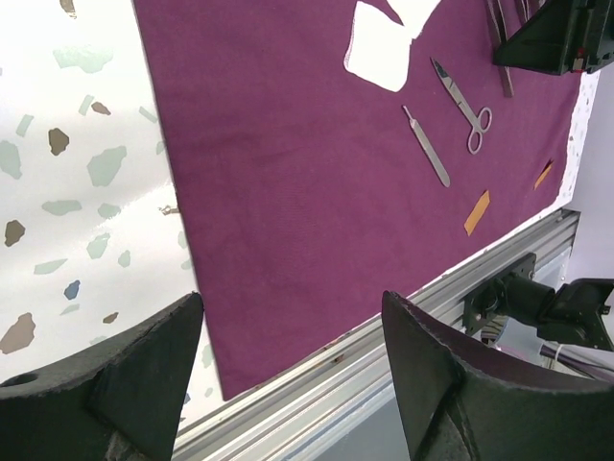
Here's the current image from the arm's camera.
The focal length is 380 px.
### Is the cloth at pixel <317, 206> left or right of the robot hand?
right

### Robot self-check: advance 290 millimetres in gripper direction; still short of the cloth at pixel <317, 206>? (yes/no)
no

